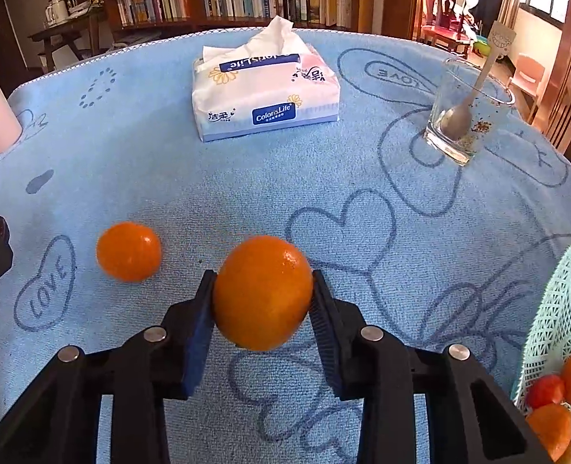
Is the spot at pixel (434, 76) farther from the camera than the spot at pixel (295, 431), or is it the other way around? The spot at pixel (434, 76)
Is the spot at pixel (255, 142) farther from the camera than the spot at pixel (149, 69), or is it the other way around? The spot at pixel (149, 69)
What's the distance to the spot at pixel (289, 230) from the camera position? 18.8 cm
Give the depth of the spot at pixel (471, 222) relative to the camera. 19.0 cm
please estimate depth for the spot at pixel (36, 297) 15.5 cm
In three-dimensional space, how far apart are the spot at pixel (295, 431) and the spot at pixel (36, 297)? 19.5 cm
